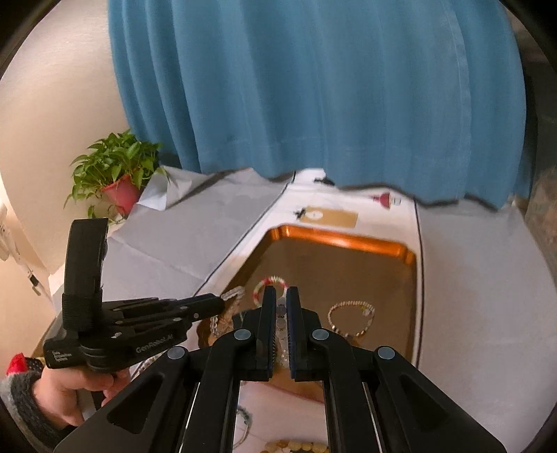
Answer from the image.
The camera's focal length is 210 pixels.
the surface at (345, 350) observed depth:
6.4 centimetres
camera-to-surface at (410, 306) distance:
23.1 centimetres
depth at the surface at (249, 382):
19.6 centimetres
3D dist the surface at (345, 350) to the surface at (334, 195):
45.8 centimetres
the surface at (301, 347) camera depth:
7.0 centimetres
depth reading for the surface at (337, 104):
35.6 centimetres
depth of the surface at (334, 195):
48.7 centimetres
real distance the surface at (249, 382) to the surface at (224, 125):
62.9 centimetres
